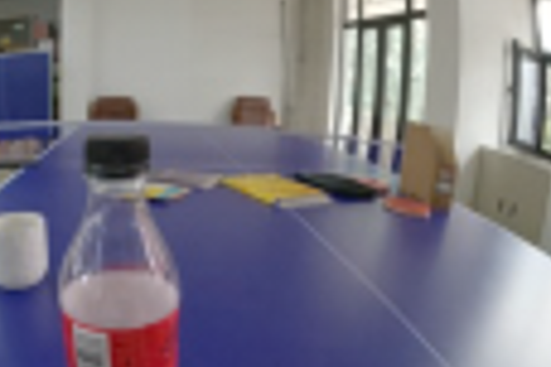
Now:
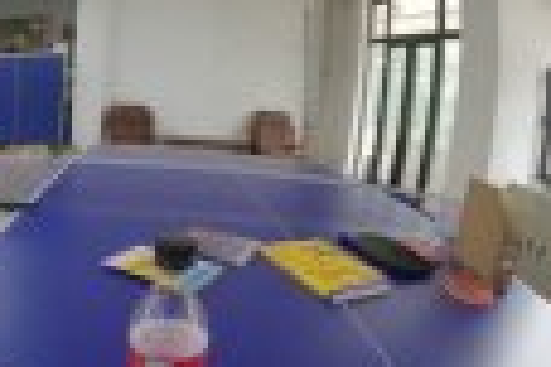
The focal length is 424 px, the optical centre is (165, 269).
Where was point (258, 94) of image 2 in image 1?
[237, 80]
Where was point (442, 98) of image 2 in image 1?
[412, 75]
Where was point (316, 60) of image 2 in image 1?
[292, 46]
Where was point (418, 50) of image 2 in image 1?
[388, 31]
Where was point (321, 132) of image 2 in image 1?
[300, 115]
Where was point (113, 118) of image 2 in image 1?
[99, 109]
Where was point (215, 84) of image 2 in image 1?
[195, 74]
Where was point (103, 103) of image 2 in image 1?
[89, 96]
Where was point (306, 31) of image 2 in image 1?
[282, 19]
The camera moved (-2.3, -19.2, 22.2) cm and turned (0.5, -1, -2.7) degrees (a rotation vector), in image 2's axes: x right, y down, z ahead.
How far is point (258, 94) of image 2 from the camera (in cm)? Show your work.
Same point in image 1: (237, 80)
Lens distortion: too large to triangulate
Depth ≈ 602.6 cm
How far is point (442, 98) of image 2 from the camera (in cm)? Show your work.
Same point in image 1: (412, 75)
Lens distortion: too large to triangulate
Depth ≈ 370.0 cm
